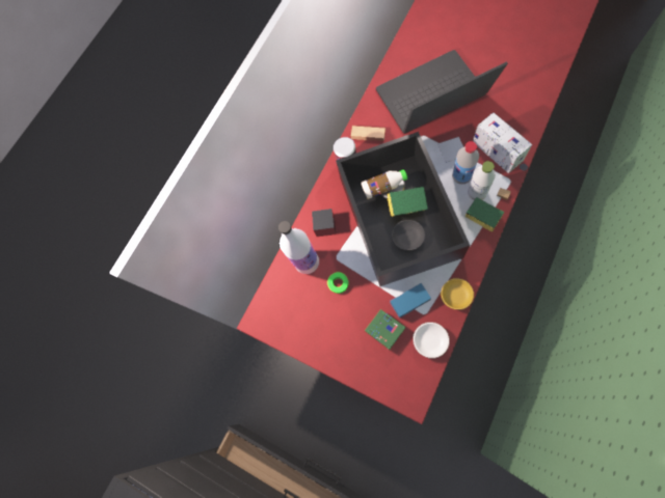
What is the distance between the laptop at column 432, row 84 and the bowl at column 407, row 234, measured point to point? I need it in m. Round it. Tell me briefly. Approximately 0.5m.
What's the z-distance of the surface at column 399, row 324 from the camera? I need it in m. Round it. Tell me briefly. Looks like 1.3m.
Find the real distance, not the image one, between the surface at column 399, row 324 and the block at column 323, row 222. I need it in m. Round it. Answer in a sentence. The distance is about 0.4m.
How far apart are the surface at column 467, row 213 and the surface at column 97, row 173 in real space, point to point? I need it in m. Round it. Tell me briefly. 2.0m or so.
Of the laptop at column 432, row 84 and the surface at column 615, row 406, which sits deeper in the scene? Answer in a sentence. I'd go with the laptop at column 432, row 84.
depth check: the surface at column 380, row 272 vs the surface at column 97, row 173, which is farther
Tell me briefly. Farther: the surface at column 97, row 173
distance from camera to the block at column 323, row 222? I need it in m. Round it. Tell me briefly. Roughly 1.3m.
